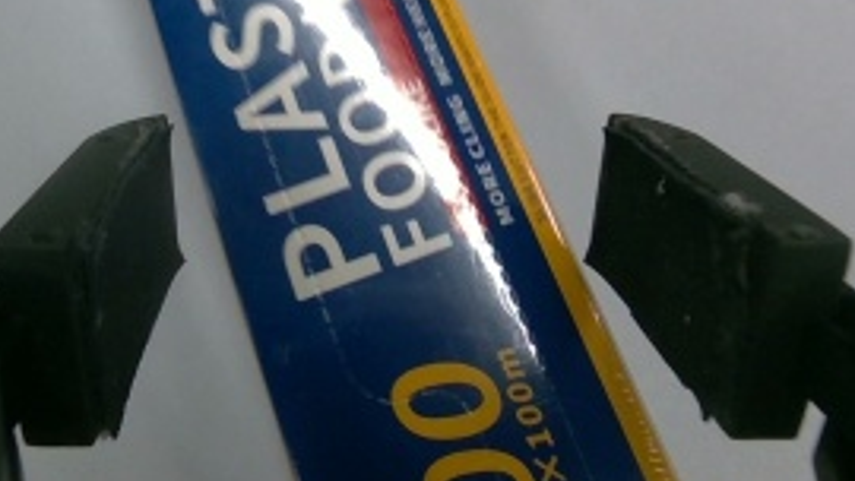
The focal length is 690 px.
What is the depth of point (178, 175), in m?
0.163
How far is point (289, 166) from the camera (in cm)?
10.8
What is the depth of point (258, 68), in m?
0.114
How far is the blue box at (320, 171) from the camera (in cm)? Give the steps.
Real span ≈ 4.9 cm
Edge pixels: (217, 219), (496, 90)
Span in the image = sqrt((496 - 217)^2 + (219 - 90)^2) = 307 px
Depth = focal length * real span / span in the image = 690 * 4.9 / 307 = 11.0 cm
